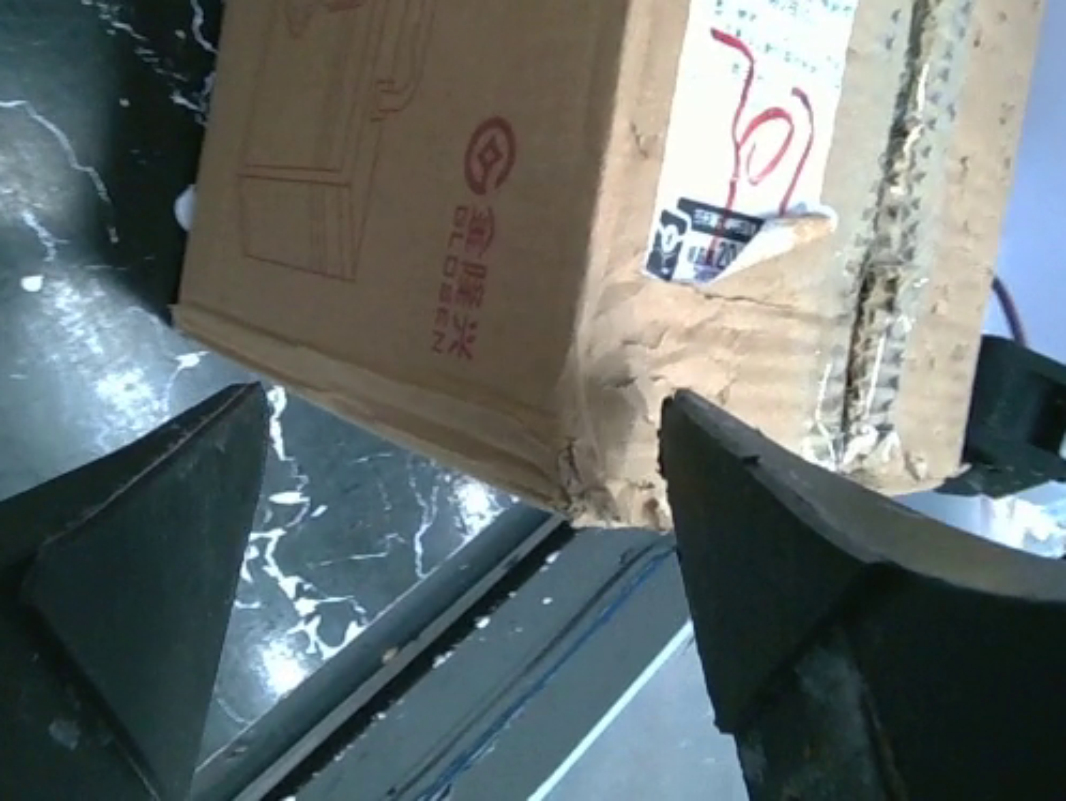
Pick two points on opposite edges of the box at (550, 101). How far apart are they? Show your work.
True size ≈ 24.6 cm
Opposite edges: (222, 47), (1009, 177)
Size in pixels = √((1009 − 222)² + (177 − 47)²) = 798 px
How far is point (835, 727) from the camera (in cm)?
7.8
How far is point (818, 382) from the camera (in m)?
0.193
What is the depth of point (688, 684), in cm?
52.8
